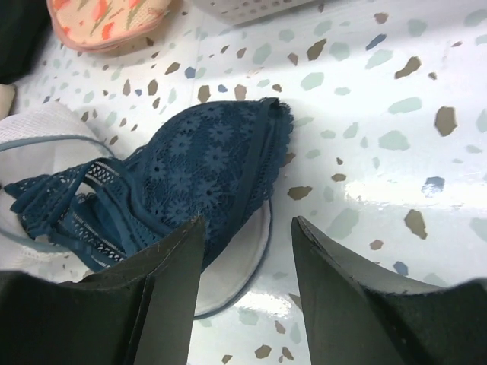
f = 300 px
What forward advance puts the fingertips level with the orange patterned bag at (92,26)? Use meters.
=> 0.271 m
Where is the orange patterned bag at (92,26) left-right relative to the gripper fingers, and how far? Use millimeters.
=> left by 176 mm
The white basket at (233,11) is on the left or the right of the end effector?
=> left
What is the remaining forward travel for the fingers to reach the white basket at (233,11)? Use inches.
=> 7.7 in
